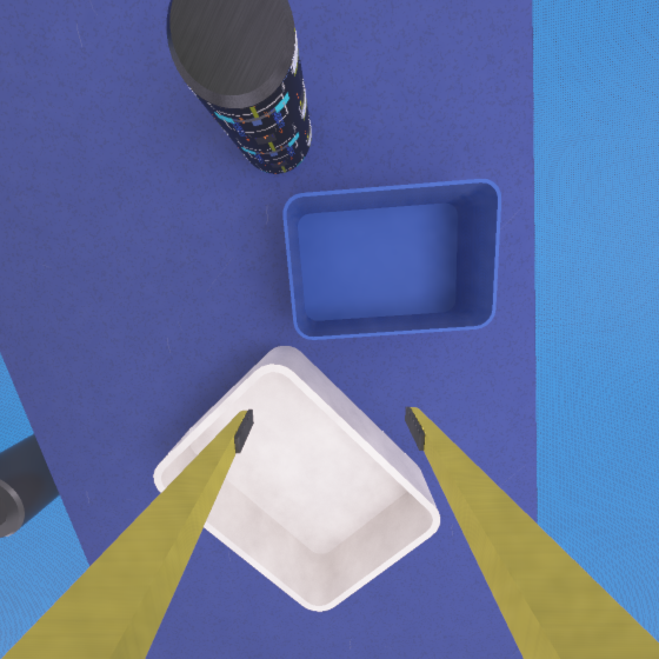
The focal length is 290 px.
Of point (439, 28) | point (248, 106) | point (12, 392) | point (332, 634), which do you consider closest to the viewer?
point (248, 106)

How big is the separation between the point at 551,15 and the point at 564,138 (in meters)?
0.391

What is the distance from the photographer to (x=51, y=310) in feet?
0.988

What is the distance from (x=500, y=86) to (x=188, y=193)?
0.296 m

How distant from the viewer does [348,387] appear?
315 mm

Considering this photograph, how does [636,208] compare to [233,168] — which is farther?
[636,208]

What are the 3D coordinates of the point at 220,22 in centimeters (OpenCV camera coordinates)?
(-5.4, -15.2, 14.4)

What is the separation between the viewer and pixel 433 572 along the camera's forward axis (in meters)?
0.368

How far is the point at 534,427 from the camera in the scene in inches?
12.71

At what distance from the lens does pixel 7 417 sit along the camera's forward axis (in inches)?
53.16

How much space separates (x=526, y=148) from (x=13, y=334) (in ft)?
1.781

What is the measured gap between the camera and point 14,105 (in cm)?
26.1

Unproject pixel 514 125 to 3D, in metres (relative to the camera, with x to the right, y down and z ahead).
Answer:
(0.166, -0.183, 0.259)

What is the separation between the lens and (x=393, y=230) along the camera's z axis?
27.7 centimetres

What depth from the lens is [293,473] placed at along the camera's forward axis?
0.336 meters

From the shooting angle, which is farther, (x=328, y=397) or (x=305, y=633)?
(x=305, y=633)

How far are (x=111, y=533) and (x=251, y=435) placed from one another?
0.231m

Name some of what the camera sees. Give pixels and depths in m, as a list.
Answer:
- can [245,74]: 0.149 m
- bin [393,259]: 0.283 m
